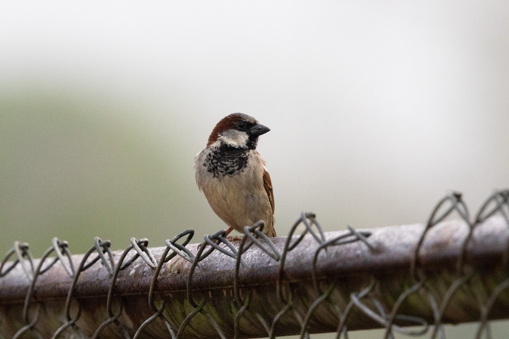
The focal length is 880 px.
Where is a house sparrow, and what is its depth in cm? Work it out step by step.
Position in the image: (236, 174)
Opposite edges: (226, 116), (243, 232)
Span in the image = √((243 - 226)² + (232 - 116)²) = 117 px
Physical span ≈ 7.6 cm
Depth = focal length × physical span / span in the image = 880 × 7.6 / 117 = 57.2 cm
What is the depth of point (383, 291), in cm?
33.2
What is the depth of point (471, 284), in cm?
31.6
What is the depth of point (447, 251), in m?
0.318
